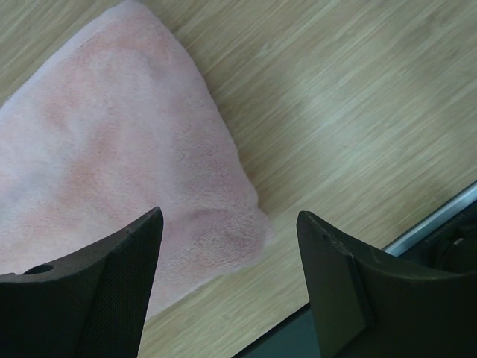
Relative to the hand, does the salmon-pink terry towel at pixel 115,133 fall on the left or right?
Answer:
Left.
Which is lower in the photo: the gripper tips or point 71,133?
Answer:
The gripper tips.
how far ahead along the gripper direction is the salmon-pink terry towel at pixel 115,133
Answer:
66 mm.
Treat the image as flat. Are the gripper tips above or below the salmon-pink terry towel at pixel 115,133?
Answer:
Below.
